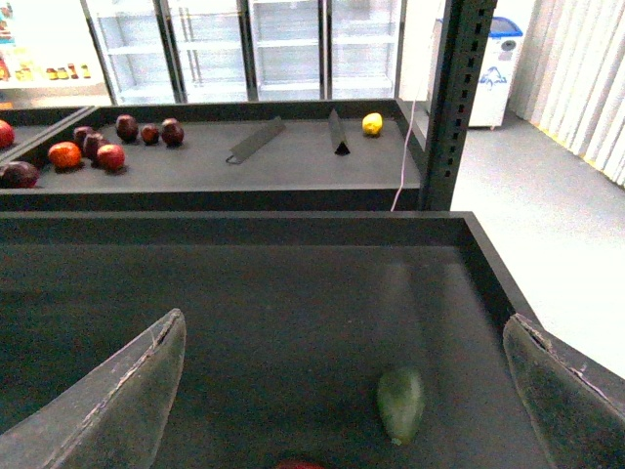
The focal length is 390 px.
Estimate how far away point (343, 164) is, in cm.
112.6
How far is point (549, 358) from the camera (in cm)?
8.2
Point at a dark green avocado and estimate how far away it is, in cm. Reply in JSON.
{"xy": [400, 404], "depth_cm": 46.6}
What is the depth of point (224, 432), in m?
0.48
